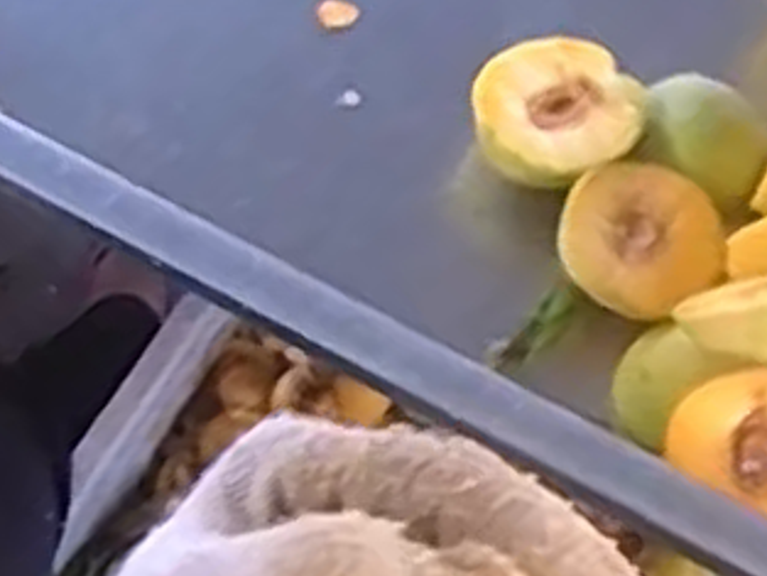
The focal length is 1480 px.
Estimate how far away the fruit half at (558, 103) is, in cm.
58.9
